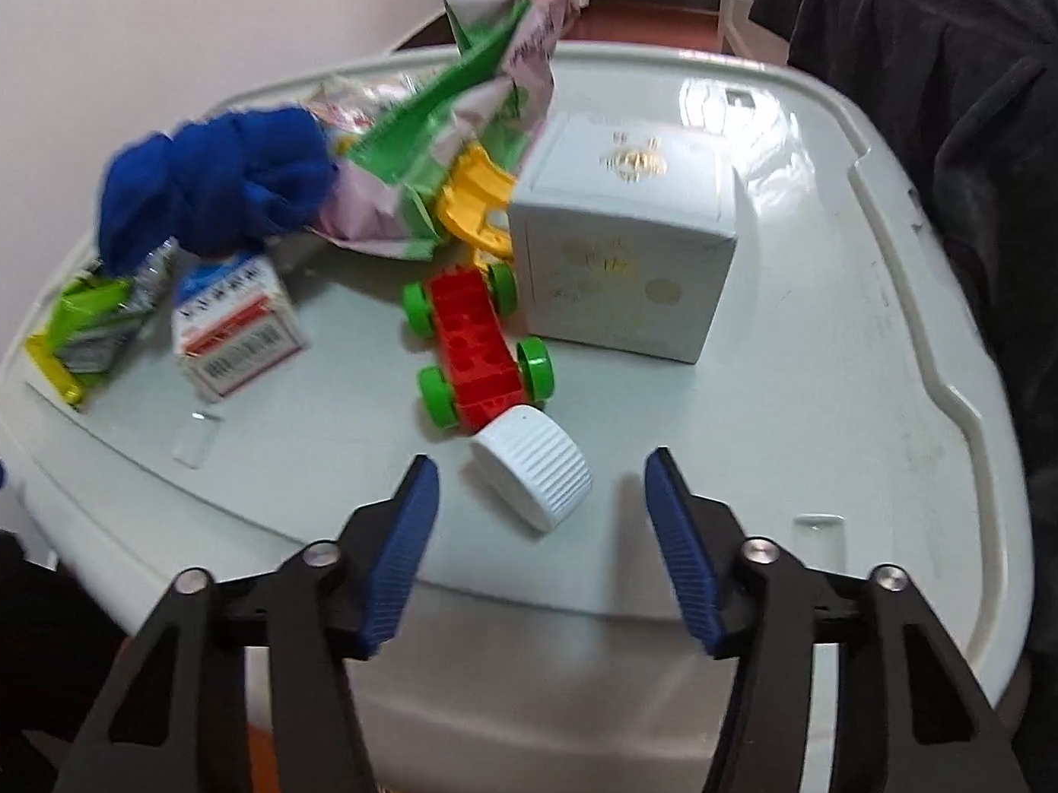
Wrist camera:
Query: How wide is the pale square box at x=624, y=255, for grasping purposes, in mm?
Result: 63 mm.
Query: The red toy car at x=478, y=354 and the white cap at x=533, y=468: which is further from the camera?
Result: The red toy car.
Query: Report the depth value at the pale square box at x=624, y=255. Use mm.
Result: 127 mm.
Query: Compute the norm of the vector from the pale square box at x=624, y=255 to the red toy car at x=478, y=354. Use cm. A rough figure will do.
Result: 5 cm.
